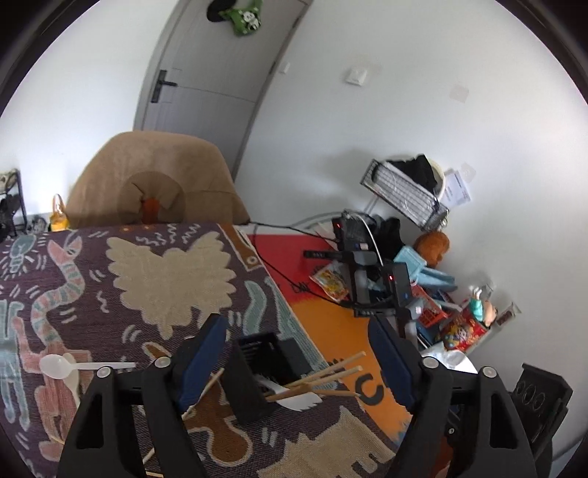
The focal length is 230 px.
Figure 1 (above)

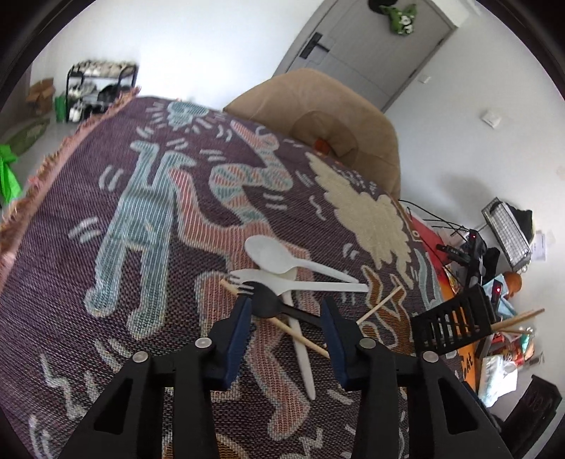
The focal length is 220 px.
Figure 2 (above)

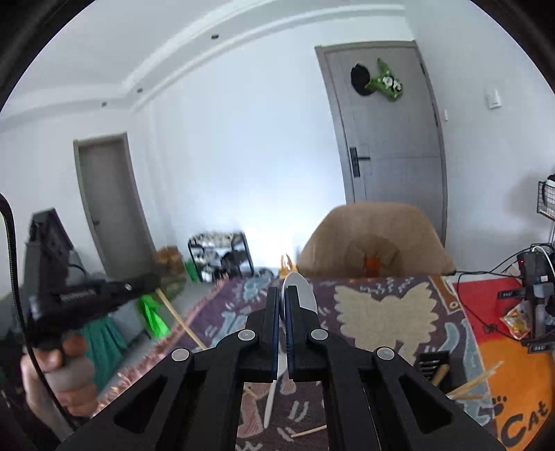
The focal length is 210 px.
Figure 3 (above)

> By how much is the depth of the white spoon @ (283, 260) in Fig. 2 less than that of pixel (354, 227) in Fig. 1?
31.4cm
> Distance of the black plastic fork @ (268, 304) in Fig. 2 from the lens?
16.9cm
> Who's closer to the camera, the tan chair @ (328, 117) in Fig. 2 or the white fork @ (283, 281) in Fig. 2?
the white fork
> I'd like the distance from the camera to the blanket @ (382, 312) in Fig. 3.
42.7cm
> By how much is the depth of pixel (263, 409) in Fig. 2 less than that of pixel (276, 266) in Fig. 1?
37.9cm
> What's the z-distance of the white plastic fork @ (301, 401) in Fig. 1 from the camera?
15.1cm
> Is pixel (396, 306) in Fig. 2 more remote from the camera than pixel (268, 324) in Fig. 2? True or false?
true
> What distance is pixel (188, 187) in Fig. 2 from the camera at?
21.8cm
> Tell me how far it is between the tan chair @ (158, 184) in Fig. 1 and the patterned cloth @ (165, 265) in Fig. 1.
30.5cm
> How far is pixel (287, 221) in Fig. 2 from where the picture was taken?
26.5cm
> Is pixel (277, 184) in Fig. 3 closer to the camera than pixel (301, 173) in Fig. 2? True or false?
false
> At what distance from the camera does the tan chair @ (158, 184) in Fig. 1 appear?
53.2cm
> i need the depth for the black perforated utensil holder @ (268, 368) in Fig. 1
23.1cm
